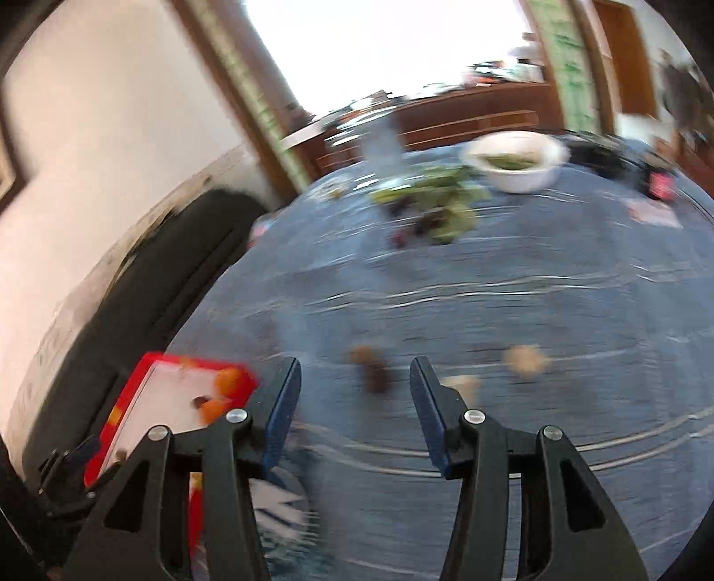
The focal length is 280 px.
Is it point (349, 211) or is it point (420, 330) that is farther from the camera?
point (349, 211)

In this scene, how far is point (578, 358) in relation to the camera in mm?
151

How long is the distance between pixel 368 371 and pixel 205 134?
5.521 ft

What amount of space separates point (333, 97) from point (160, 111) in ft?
3.16

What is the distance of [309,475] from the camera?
0.17 m

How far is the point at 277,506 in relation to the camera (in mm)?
159

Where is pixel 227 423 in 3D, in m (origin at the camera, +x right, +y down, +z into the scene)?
(-0.038, 0.039, 0.068)

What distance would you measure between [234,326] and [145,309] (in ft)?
2.62

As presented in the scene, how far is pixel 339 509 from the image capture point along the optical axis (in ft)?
0.47

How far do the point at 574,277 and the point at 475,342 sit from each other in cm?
12.2

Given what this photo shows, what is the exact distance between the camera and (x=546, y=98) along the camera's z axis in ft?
2.08

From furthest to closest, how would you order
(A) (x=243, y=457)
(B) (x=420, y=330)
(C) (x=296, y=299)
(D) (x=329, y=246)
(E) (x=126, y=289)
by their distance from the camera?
1. (E) (x=126, y=289)
2. (D) (x=329, y=246)
3. (C) (x=296, y=299)
4. (B) (x=420, y=330)
5. (A) (x=243, y=457)

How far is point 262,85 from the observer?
1.05 meters

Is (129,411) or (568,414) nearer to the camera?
(568,414)

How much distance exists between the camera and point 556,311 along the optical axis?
0.19 meters

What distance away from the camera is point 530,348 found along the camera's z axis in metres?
0.18

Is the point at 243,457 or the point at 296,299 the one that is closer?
the point at 243,457

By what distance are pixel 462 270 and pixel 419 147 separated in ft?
3.00

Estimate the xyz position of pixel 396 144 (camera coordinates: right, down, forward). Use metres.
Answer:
(0.066, -0.245, 0.414)

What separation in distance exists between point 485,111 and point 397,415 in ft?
3.47

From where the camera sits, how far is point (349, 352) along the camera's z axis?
25.3 cm

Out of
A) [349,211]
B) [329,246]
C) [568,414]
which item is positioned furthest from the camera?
[349,211]

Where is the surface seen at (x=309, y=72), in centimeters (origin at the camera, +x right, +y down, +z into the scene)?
(-23.8, -112.3, 108.4)
